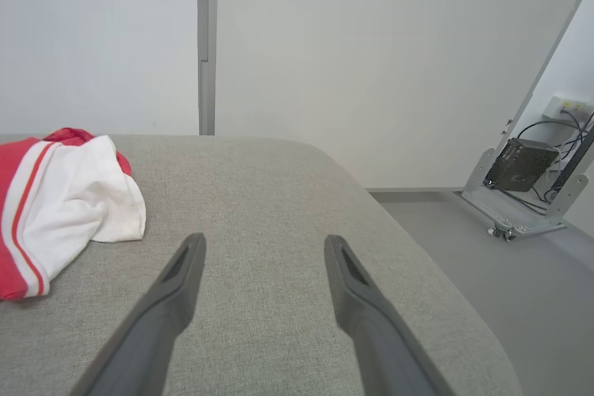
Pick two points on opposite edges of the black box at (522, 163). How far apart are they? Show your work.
Actual size: about 22.0 cm
Edges: (504, 189), (538, 141)
Size in pixels = sqrt((538 - 504)^2 + (189 - 141)^2) = 59 px
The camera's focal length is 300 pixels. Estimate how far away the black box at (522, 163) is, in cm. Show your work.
Depth = focal length * actual size / size in pixels = 300 * 22.0 / 59 = 111.9 cm
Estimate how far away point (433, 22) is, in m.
0.724
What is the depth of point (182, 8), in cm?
56.5
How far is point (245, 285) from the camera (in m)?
0.259
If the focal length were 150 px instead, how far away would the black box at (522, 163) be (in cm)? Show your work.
Depth = focal length * actual size / size in pixels = 150 * 22.0 / 59 = 55.9 cm
